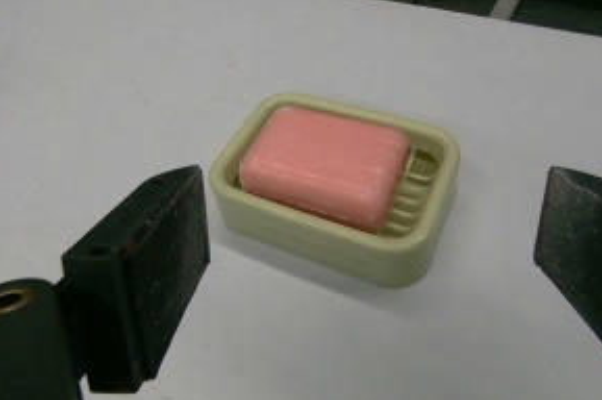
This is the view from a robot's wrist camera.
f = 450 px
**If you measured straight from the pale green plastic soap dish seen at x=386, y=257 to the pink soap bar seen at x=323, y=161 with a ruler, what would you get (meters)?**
approx 0.055 meters

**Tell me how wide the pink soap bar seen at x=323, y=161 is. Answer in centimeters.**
Roughly 7.4 centimeters.

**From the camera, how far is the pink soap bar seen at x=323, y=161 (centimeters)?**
Around 22.3 centimeters.

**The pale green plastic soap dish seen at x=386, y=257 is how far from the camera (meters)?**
Roughly 0.207 meters from the viewpoint.

